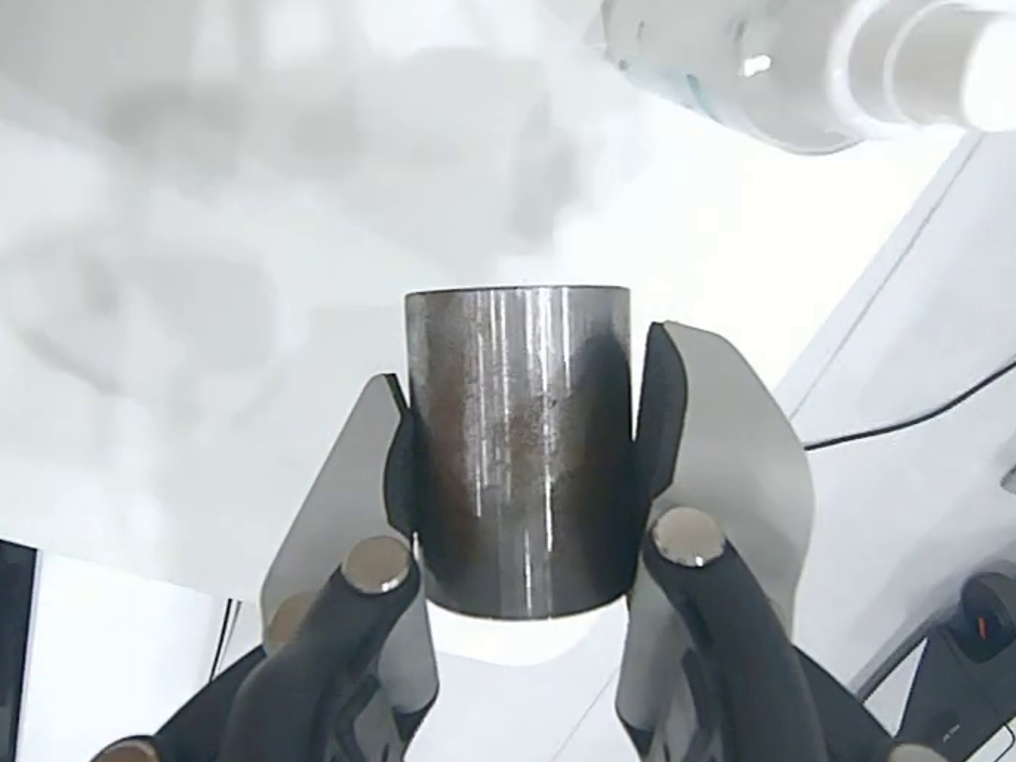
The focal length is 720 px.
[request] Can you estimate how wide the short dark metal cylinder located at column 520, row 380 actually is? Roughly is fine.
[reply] The estimated width of the short dark metal cylinder located at column 520, row 380 is 31 mm.
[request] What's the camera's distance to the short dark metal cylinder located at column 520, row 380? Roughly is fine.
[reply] Along the camera's viewing axis, the short dark metal cylinder located at column 520, row 380 is 101 mm out.
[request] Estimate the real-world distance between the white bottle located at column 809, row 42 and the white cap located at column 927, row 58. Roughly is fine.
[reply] The white cap located at column 927, row 58 lies at a distance from the white bottle located at column 809, row 42 of about 22 mm.
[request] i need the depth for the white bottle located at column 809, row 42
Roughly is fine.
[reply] By my estimate, the white bottle located at column 809, row 42 is 117 mm from the camera.
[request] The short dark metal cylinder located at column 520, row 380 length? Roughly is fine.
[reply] Measured end to end, the short dark metal cylinder located at column 520, row 380 is approximately 46 mm.
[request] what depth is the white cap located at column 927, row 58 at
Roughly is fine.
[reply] Measured from the camera, the white cap located at column 927, row 58 is 102 mm away.
